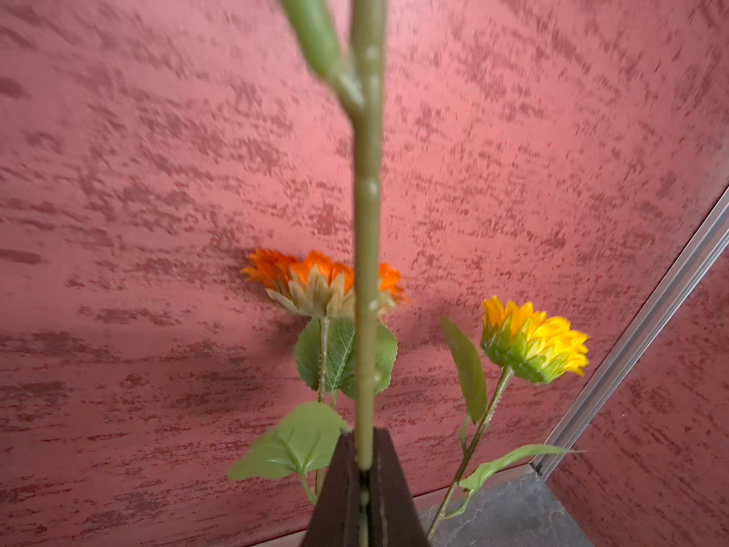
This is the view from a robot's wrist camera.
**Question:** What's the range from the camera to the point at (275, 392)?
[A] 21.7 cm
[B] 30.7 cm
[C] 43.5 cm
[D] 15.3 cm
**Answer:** [B]

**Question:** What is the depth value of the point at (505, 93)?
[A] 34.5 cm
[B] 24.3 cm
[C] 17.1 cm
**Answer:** [B]

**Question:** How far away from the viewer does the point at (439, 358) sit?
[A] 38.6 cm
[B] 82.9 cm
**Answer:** [A]

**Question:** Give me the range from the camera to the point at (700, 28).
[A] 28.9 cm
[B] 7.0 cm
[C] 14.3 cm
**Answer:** [A]

